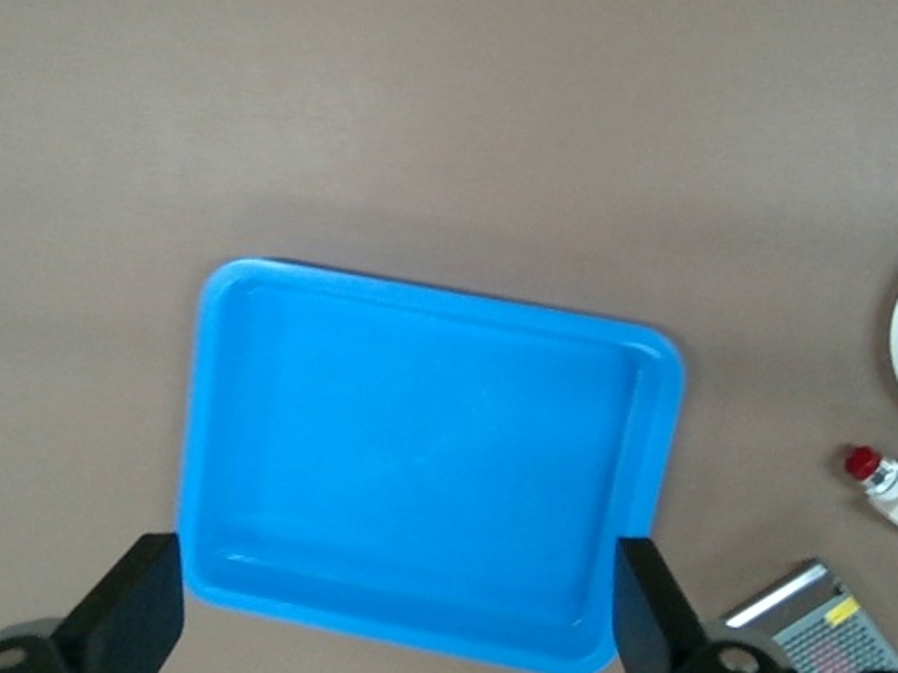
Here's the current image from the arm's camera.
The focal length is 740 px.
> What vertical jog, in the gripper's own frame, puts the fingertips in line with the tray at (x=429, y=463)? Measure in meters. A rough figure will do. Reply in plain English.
In the tool frame, the vertical correction needed to align with the tray at (x=429, y=463) is 0.09 meters down.
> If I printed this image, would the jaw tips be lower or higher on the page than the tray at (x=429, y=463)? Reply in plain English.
In the image, the jaw tips appear lower than the tray at (x=429, y=463).
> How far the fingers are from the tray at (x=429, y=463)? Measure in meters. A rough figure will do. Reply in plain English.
Straight-line range from the fingertips to the tray at (x=429, y=463): 0.38 meters.
